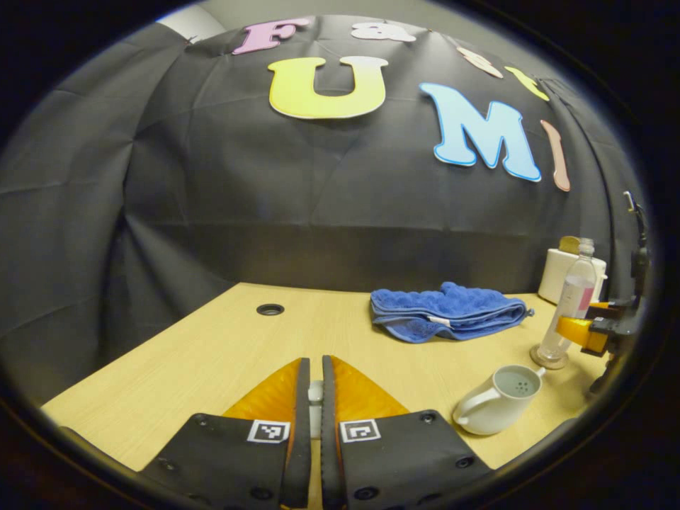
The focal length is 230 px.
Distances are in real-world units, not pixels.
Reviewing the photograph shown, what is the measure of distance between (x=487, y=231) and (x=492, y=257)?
85 mm

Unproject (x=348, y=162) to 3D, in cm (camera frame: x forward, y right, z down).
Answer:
(52.0, 2.5, -25.9)

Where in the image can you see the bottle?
(572, 300)

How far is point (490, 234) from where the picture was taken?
528mm

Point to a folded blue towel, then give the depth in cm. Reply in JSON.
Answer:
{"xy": [448, 312], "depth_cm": 40.8}

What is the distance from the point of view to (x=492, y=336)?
1.158 feet

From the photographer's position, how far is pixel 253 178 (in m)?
0.522

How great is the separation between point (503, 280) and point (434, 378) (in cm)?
47.3

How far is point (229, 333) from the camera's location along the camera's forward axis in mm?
348

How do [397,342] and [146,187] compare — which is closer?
[397,342]

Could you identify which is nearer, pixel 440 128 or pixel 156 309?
pixel 440 128

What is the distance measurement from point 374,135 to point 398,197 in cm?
19.4

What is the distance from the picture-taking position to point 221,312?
0.426 meters

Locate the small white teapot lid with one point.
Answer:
[314, 393]

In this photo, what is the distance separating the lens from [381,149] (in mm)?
512

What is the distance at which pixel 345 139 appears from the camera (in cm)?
50.8

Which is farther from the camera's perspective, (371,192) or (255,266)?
(255,266)

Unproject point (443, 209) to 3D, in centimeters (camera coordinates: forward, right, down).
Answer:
(53.1, 26.9, -13.2)

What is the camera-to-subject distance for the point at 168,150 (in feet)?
1.580

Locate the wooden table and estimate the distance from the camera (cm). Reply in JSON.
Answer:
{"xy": [201, 354], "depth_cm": 26.5}

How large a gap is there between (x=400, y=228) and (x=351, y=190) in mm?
160
